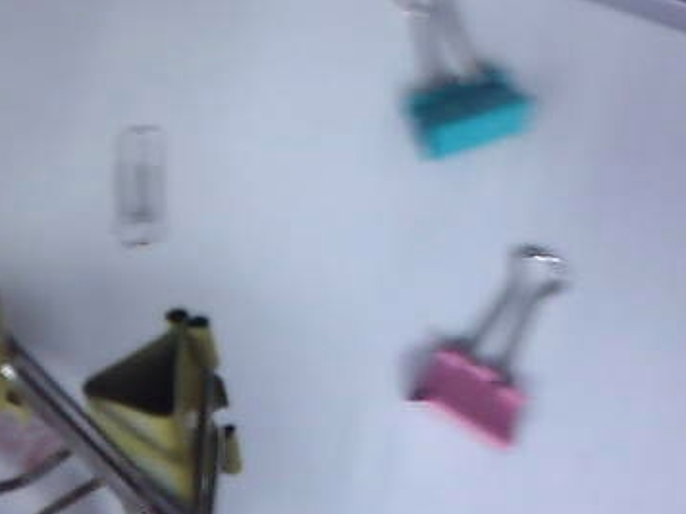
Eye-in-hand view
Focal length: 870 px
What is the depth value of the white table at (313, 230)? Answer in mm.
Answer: 215
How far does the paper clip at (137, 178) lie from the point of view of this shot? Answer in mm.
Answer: 206
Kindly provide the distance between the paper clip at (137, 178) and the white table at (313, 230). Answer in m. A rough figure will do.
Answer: 0.04
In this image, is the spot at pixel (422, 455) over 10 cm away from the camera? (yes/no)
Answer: yes
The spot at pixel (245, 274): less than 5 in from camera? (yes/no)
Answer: no
